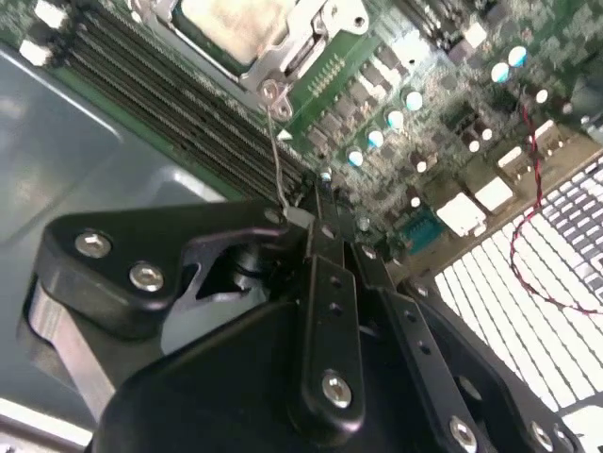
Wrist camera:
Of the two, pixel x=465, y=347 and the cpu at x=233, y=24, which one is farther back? the cpu at x=233, y=24
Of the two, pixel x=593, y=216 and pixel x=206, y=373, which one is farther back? pixel x=593, y=216
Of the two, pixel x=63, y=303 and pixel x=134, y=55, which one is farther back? pixel x=134, y=55
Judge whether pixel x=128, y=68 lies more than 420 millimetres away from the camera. no
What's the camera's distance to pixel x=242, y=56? 175 millimetres
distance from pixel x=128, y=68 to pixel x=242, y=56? 60 millimetres
